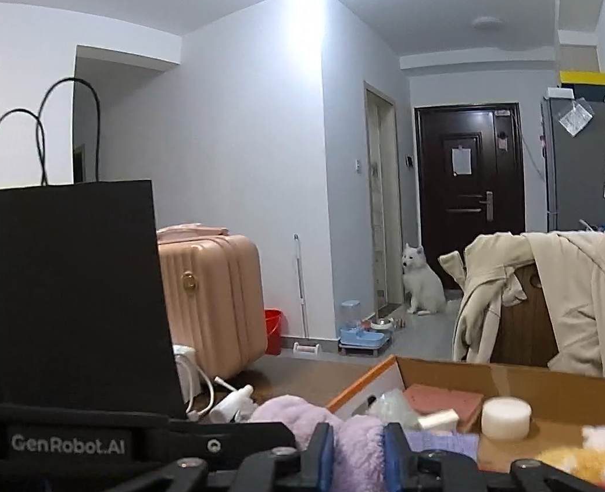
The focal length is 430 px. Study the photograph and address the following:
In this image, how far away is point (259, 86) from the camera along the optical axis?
3.039m

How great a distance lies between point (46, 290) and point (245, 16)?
10.843ft

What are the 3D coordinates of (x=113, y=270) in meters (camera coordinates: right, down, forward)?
(-0.200, 0.018, 0.426)

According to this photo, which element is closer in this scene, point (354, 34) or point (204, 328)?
point (204, 328)

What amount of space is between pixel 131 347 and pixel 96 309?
6.9 centimetres

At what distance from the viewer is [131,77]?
3.718 metres

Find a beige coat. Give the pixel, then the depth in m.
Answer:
(560,307), 0.950 m

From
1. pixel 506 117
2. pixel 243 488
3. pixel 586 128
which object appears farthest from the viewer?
pixel 506 117

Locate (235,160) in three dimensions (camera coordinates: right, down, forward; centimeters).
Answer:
(-50.7, -65.3, 319.9)

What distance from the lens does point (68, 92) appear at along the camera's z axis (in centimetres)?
252.0

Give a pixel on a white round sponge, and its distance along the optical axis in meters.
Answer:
[506,418], 0.414 meters

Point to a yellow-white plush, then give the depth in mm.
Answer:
[589, 456], 275 mm

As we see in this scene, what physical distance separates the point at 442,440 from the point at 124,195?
0.429 m

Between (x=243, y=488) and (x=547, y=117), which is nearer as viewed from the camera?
(x=243, y=488)

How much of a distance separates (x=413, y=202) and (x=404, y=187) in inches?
13.07

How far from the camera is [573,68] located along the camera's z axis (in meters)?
2.883

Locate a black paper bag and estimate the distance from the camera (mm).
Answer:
[60,296], 349 mm

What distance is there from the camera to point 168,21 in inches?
122.38

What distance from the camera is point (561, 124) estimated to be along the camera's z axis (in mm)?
2474

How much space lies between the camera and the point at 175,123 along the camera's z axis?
3.470 metres

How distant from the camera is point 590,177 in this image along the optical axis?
7.921 ft

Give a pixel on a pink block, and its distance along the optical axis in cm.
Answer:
(444, 398), 47.9 cm
